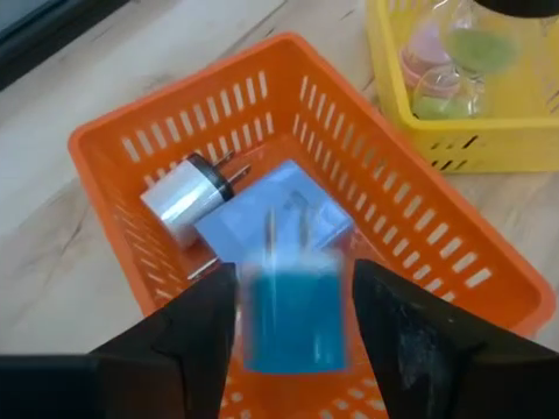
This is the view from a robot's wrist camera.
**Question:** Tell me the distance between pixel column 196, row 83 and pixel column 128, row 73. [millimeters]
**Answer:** 108

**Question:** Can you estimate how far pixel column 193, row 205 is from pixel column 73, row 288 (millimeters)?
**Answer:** 76

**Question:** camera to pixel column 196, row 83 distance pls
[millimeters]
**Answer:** 165

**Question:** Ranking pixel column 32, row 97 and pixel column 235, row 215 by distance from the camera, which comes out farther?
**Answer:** pixel column 32, row 97

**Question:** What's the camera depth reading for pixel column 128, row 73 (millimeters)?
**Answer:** 245

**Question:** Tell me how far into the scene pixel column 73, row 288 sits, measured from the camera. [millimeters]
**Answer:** 180

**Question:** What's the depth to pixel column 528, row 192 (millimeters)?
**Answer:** 201

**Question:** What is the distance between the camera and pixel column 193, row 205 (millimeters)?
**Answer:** 166

